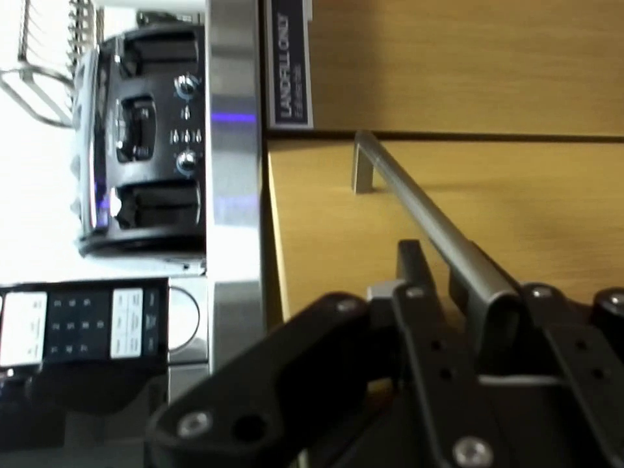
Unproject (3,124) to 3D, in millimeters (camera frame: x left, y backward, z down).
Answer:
(622, -1017, -222)

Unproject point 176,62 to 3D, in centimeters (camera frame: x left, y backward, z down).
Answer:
(16.7, -60.7, -21.3)

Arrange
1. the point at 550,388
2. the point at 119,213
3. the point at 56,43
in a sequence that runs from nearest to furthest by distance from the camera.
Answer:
the point at 550,388, the point at 119,213, the point at 56,43

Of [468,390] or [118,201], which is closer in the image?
[468,390]

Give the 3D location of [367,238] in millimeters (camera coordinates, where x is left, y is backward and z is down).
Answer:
(-21, -181, 2)

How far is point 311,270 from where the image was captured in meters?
0.173

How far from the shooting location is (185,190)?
56.7cm

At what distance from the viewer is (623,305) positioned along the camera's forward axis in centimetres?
12.0

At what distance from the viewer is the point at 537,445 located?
8.1cm

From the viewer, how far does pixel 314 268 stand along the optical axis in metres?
0.174

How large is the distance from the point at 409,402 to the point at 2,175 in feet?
3.660

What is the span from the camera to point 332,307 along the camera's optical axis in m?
0.121

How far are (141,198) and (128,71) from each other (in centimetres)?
16.3

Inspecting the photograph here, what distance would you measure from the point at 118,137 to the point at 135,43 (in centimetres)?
12.6

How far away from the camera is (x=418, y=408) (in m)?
0.080

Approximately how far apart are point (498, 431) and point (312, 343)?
0.049m

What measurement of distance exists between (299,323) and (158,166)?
19.18 inches

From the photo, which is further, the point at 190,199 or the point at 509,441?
the point at 190,199

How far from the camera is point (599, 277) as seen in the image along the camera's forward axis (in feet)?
0.600

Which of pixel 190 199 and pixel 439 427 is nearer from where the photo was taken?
pixel 439 427

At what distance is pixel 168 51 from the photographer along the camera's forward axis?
1.987 ft

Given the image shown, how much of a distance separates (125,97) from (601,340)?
0.594 m

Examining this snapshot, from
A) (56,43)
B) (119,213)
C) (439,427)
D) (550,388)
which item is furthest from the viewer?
(56,43)
